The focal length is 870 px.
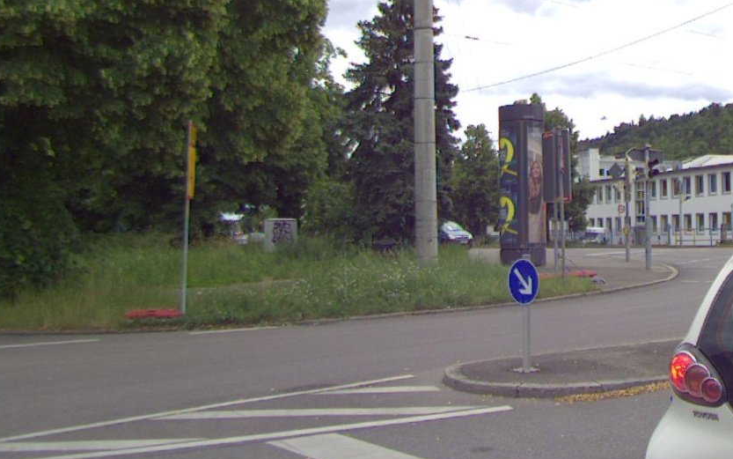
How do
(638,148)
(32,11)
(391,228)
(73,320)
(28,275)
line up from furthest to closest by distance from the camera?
(391,228) → (638,148) → (28,275) → (73,320) → (32,11)

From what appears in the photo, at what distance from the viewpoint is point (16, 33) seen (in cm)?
1573

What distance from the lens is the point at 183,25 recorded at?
52.8ft

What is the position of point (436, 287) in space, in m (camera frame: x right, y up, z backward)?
(1.43, -1.11, -17.35)

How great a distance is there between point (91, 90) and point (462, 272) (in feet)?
26.1

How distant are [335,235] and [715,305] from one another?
30383 mm

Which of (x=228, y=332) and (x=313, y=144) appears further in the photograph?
(x=313, y=144)

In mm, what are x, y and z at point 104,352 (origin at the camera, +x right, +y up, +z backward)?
(-2999, -1389, -11292)

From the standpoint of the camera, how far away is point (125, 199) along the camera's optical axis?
3770 centimetres

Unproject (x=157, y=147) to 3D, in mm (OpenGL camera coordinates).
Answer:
(-3994, 1579, -18518)

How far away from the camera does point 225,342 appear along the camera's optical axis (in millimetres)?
12017

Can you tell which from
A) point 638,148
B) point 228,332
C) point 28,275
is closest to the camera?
point 228,332

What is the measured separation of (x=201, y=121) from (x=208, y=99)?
46cm

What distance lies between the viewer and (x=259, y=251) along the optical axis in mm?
31388

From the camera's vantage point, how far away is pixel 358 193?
32561 mm

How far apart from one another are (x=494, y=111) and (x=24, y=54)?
1416 centimetres

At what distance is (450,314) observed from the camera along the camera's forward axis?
14.2 metres

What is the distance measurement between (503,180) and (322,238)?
8.92m

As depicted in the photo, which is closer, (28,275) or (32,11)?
(32,11)

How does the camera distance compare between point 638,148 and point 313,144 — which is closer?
point 638,148

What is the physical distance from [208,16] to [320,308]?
5530 millimetres

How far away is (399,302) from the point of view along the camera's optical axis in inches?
656

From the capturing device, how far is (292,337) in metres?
12.0
